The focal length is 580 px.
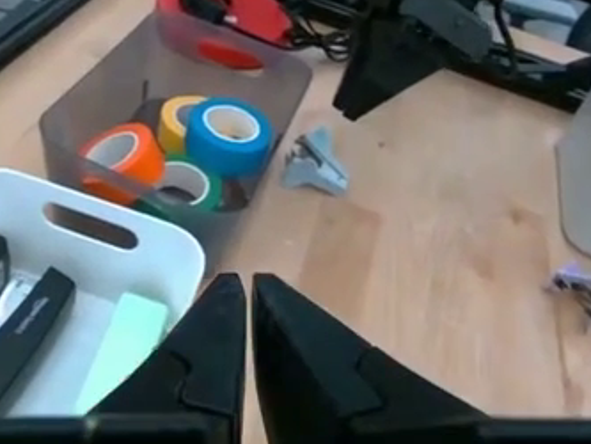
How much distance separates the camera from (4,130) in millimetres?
414

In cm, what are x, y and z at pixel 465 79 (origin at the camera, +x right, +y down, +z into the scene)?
(18.7, -16.1, 67.9)

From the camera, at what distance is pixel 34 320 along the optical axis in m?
0.29

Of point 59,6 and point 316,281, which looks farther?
point 59,6

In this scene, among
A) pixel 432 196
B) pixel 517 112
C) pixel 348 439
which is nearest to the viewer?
pixel 348 439

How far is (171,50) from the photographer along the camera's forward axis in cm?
46.9

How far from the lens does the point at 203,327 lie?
0.265 ft

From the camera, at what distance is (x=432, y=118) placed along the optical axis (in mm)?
605

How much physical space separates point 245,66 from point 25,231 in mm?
239

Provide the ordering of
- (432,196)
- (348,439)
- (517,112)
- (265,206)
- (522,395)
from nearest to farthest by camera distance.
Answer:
(348,439) → (522,395) → (265,206) → (432,196) → (517,112)

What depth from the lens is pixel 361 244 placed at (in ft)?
1.49

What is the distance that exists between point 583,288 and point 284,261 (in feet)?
0.75

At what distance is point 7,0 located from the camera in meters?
1.99

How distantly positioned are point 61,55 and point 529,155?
0.46m

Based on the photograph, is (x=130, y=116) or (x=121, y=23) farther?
(x=121, y=23)

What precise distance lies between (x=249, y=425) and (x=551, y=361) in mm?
226

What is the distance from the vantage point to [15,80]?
45.4cm

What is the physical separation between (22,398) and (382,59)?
32.5cm

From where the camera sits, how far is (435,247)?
1.566ft

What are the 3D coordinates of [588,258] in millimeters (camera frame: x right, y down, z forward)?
(237, 29, 525)

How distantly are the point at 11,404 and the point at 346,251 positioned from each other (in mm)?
257

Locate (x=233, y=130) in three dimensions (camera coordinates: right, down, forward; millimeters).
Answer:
(-46, -67, 417)

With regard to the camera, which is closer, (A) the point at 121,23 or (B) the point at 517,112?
(A) the point at 121,23
